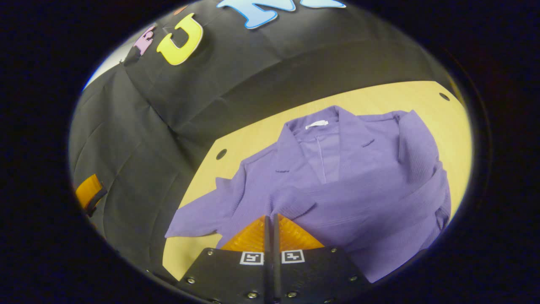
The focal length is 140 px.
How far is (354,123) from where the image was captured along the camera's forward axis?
0.724 feet

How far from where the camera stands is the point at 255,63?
0.334 meters

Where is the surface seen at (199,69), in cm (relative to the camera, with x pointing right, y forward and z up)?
(-28.2, 37.7, 39.0)

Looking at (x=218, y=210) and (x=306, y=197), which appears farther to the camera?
(x=218, y=210)

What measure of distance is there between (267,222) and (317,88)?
1.397 feet

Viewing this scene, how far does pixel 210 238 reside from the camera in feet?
0.740

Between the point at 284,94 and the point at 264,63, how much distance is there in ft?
0.461

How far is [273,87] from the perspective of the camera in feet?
1.292

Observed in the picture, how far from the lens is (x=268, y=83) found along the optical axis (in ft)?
1.260

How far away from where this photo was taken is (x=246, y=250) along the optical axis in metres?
0.071

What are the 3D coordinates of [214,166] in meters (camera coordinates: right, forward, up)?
(-0.194, 0.444, -0.044)

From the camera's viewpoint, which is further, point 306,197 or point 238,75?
point 238,75

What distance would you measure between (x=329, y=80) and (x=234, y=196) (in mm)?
448

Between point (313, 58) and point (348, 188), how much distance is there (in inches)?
15.31

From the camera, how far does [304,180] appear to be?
0.715ft

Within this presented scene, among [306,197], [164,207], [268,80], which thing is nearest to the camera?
[306,197]

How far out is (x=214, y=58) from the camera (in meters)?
0.334
